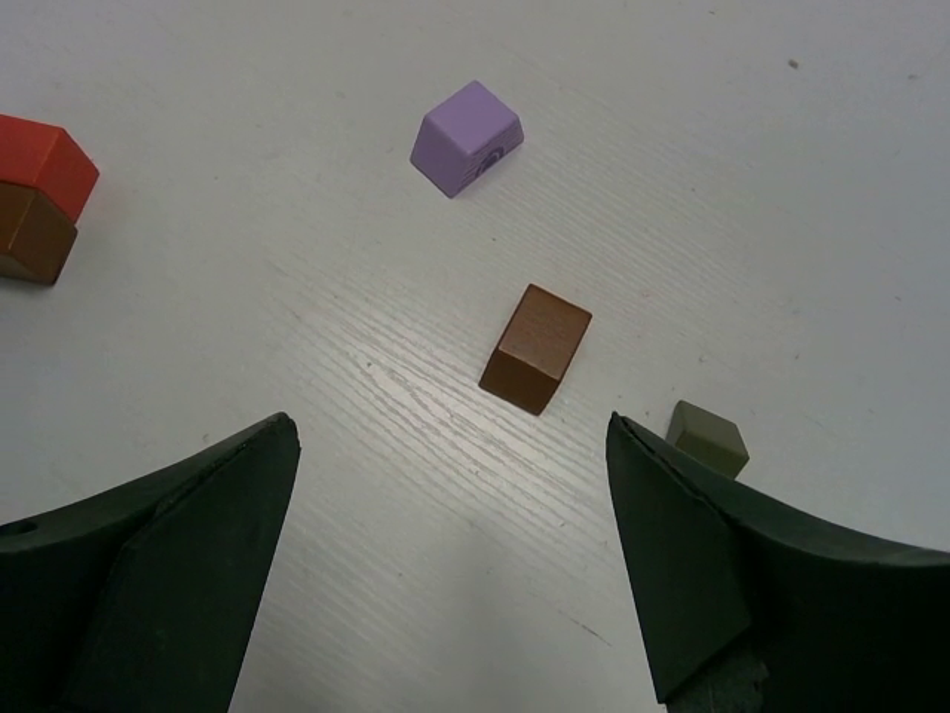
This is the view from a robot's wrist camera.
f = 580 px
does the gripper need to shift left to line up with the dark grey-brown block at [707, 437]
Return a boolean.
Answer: False
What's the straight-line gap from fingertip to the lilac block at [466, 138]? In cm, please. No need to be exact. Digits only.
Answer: 16
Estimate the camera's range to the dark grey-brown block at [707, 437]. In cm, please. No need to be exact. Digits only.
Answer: 23
